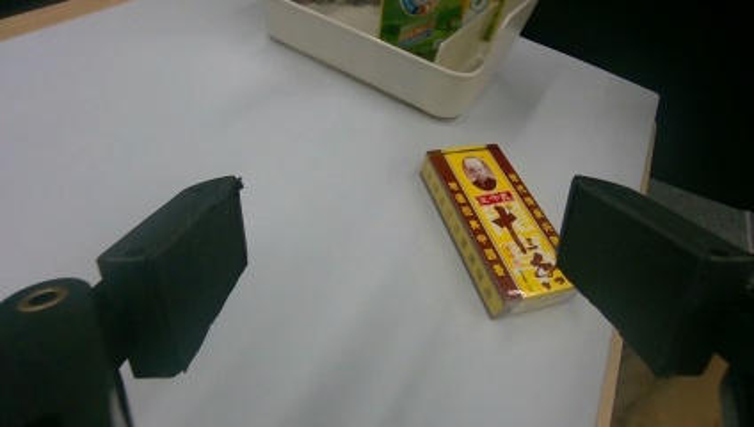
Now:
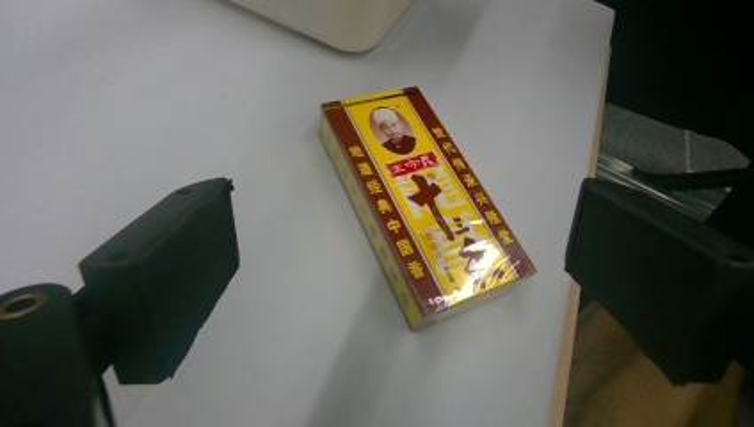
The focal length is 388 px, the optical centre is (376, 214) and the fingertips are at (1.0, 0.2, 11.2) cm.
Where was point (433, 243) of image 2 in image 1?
[511, 253]
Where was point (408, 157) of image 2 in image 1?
[491, 193]
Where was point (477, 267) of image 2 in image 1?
[544, 274]
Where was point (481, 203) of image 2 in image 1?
[546, 230]
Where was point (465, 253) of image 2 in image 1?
[534, 263]
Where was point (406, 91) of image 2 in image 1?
[488, 146]
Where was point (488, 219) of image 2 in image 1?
[552, 242]
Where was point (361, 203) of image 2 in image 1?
[456, 223]
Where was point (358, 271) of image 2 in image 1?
[450, 272]
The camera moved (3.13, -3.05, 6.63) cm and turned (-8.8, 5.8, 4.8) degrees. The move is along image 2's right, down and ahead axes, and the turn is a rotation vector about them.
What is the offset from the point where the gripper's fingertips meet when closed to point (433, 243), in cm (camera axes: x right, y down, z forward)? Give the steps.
Same point in image 1: (511, 253)
Lens distortion: small
Corrected for the turn = (511, 253) rotated by (8.8, -5.8, -4.8) degrees = (468, 184)
Shift in y = 184 - 243 = -59 px
Pixels from centre = 184 - 214 = -30 px
Depth = (focal length * move down - pixels from centre * move ahead) / shift = (388 * (-3.05) - (-30) * 6.63) / (-59) = (-1183.4 - (-198.9)) / (-59) = -984.5 / (-59) = 16.7 cm
Right of the camera = (x - centre x) * depth / focal length = (433 - 376) * 16.7 / 388 = 2.5 cm
Down from the camera = (y - centre y) * depth / focal length = (243 - 214) * 16.7 / 388 = 1.2 cm
From the fingertips = (right, down, depth) - fingertips = (2.5, 1.2, 16.7) - (1.0, 0.2, 11.2) = (1.5, 1.0, 5.5) cm
Between the fingers? no
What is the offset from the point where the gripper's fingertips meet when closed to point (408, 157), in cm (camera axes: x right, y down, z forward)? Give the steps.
Same point in image 1: (491, 193)
Lens distortion: small
Corrected for the turn = (491, 193) rotated by (8.8, -5.8, -4.8) degrees = (447, 126)
Shift in x = 447 - 408 = 39 px
Pixels from centre = 447 - 376 = 71 px
Depth = (focal length * move right - pixels from centre * move ahead) / shift = (388 * 3.13 - 71 * 6.63) / 39 = (1214.44 - 470.73) / 39 = 743.71 / 39 = 19.1 cm
Right of the camera = (x - centre x) * depth / focal length = (408 - 376) * 19.1 / 388 = 1.6 cm
Down from the camera = (y - centre y) * depth / focal length = (157 - 214) * 19.1 / 388 = -2.8 cm
From the fingertips = (right, down, depth) - fingertips = (1.6, -2.8, 19.1) - (1.0, 0.2, 11.2) = (0.6, -3.0, 7.9) cm
Between the fingers? no
